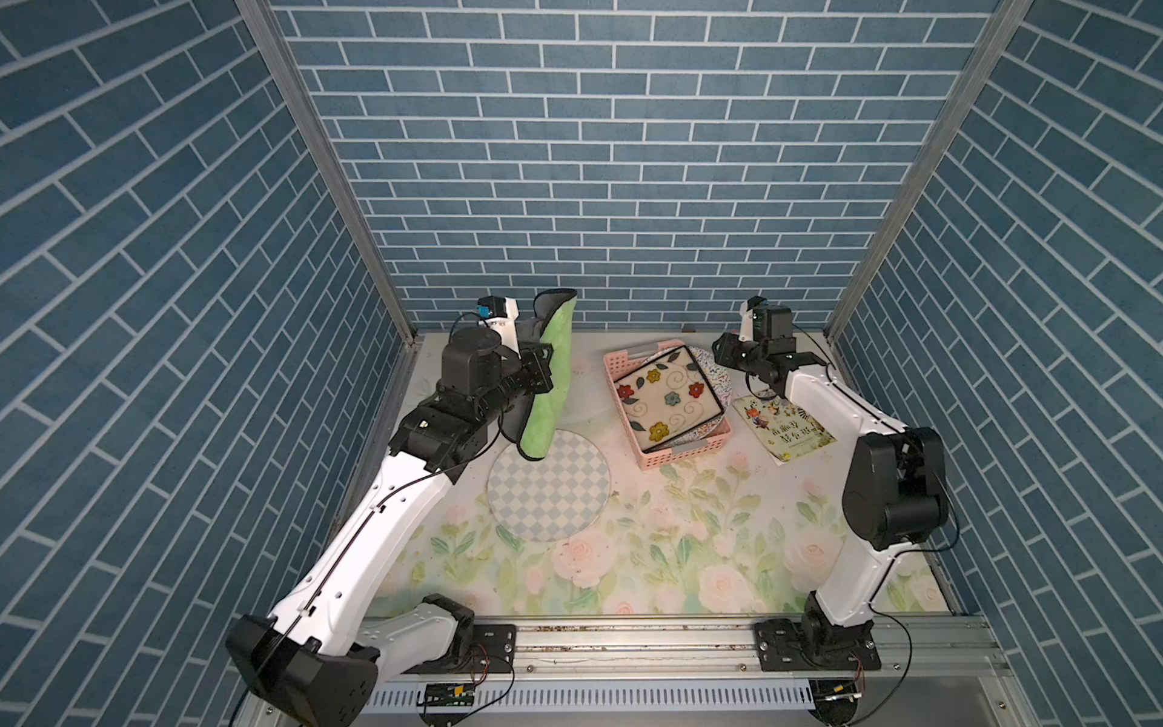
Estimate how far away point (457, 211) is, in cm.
98.9
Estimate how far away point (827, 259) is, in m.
1.108
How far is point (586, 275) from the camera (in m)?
1.135
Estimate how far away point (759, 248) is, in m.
1.068
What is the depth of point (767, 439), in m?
1.007
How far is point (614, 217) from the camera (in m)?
0.999
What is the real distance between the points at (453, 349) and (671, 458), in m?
0.592
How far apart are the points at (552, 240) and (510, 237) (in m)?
0.097
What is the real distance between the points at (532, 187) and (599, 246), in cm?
20.6
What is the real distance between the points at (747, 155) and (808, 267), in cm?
35.6
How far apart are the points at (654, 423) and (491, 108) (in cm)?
71.4
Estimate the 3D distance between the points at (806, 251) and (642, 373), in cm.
49.0
